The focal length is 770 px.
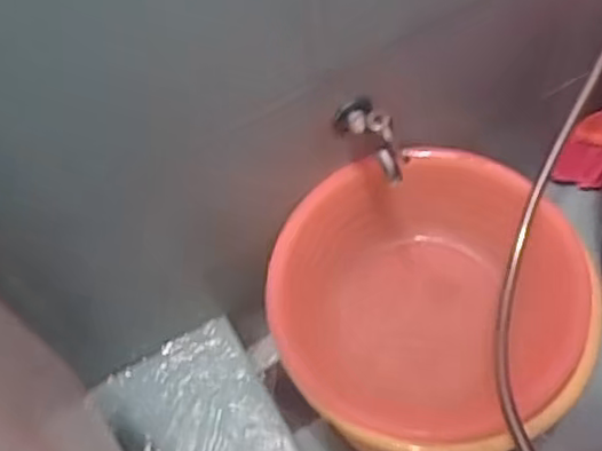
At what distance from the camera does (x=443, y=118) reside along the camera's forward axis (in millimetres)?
1031

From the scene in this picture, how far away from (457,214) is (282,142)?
0.23 metres

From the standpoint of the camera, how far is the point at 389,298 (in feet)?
2.96

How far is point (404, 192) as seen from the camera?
907 millimetres

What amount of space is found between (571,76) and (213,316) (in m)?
0.56

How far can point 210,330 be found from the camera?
101.3cm

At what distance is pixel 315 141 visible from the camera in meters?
0.83

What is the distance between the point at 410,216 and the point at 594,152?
1.274 ft

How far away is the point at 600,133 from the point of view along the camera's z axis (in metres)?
1.11

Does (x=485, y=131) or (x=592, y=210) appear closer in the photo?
(x=485, y=131)

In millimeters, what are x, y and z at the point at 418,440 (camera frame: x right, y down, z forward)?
(111, 202, 729)

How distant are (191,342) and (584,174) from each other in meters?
0.64

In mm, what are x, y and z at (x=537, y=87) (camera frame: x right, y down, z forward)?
(309, -181, 1000)

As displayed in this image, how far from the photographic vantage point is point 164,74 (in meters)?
0.71

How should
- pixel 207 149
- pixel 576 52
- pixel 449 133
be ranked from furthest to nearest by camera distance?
pixel 449 133 > pixel 576 52 > pixel 207 149

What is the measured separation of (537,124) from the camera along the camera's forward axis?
1.05 meters

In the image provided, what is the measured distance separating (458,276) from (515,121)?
26.2 centimetres

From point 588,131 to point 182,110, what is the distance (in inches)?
25.41

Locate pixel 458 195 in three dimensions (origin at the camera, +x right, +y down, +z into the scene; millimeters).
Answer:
(182, -35, 890)

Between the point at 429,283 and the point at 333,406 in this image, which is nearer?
the point at 333,406

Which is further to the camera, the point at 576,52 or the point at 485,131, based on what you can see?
the point at 485,131

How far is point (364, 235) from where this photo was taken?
91.2 cm

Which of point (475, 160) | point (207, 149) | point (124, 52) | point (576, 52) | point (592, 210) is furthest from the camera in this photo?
point (592, 210)
